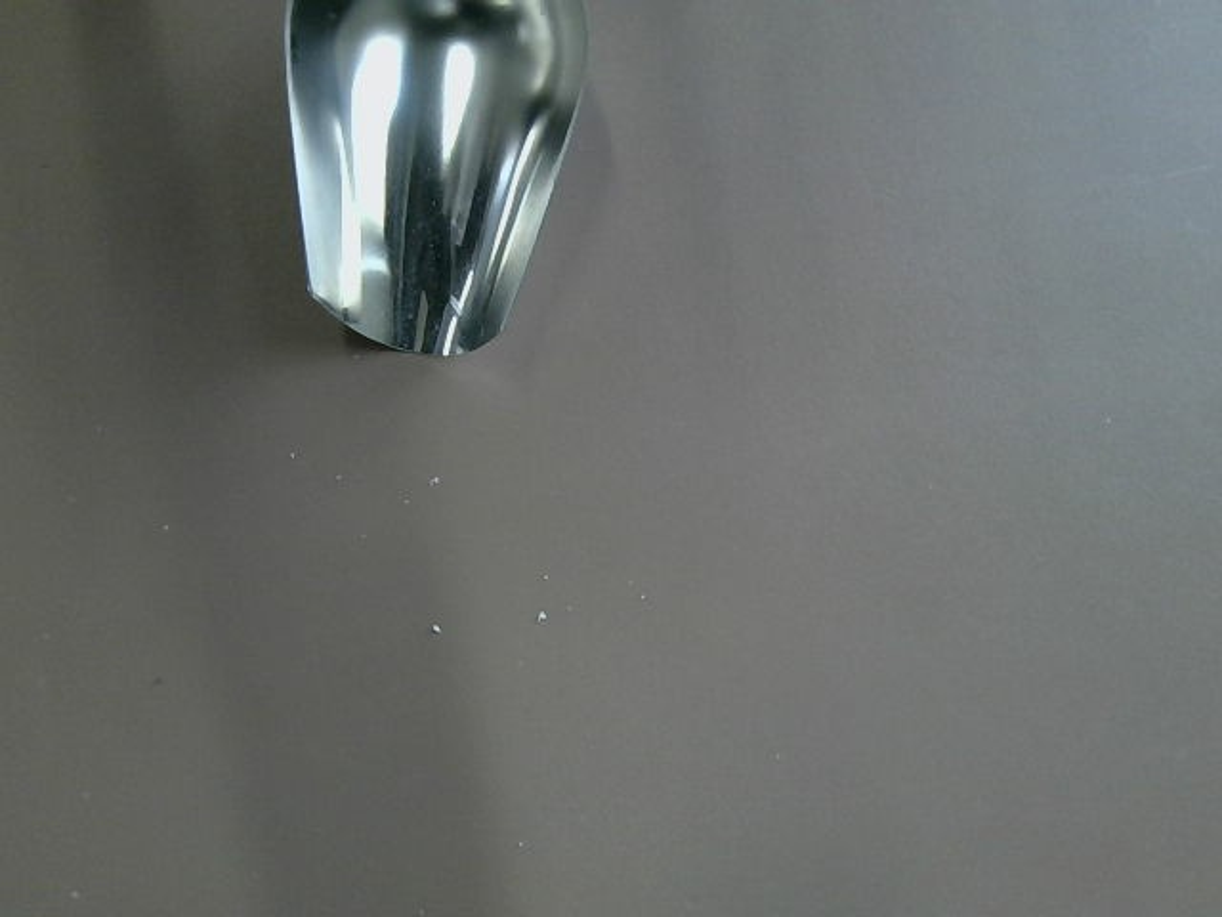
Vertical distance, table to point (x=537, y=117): 2.5 cm.
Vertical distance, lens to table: 32.6 cm.
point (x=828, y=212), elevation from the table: 0.0 cm.
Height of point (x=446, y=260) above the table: 2.0 cm.
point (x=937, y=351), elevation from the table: 0.0 cm.
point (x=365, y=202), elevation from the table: 2.6 cm.
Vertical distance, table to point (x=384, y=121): 2.7 cm.
